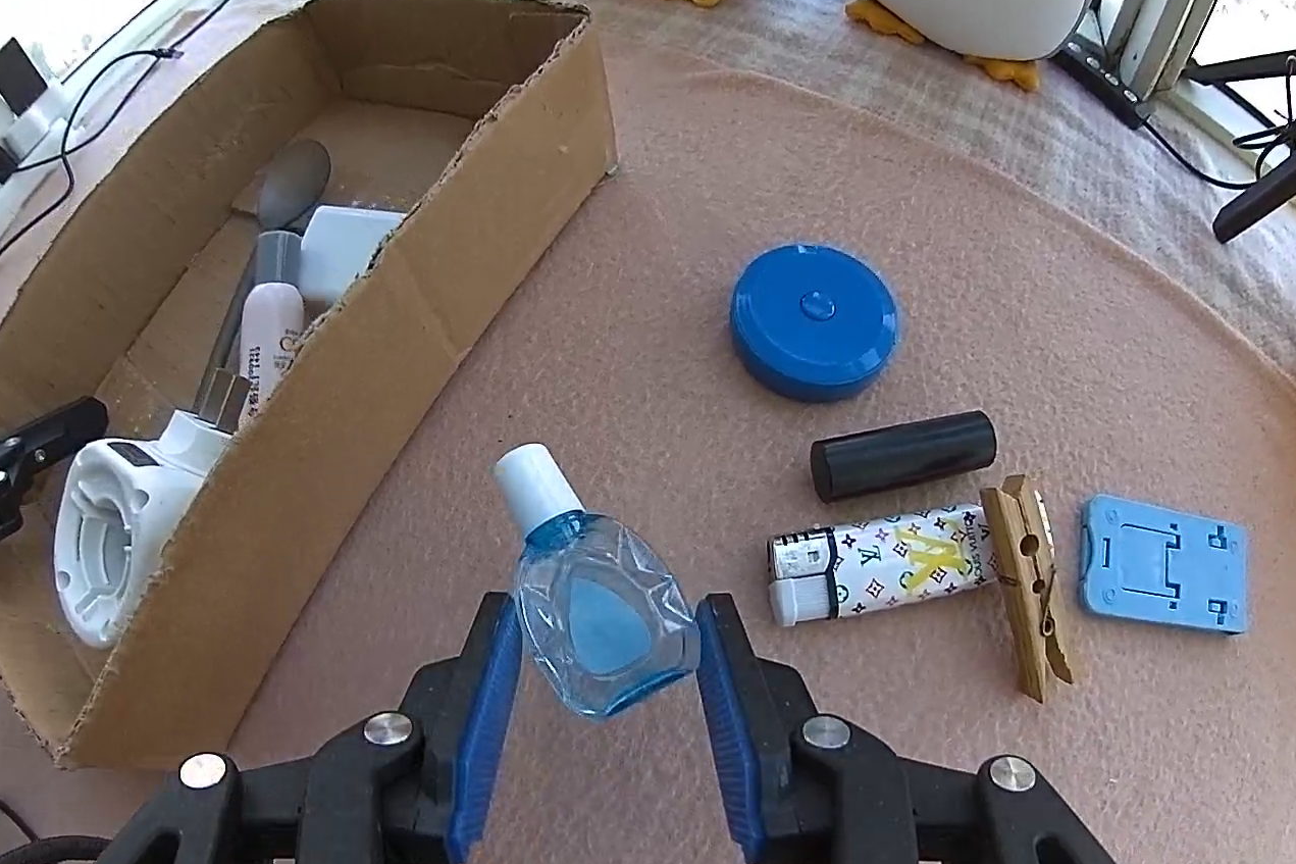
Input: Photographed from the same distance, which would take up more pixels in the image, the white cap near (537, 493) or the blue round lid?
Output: The blue round lid.
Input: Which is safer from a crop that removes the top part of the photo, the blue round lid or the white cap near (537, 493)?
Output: The white cap.
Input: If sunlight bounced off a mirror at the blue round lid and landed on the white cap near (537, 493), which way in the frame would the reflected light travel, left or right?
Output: Left.
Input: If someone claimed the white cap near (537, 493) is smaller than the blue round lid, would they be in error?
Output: No.
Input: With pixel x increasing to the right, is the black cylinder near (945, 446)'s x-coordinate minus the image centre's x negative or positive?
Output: Positive.
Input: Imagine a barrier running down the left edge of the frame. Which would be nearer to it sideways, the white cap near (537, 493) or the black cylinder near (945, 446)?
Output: The white cap.
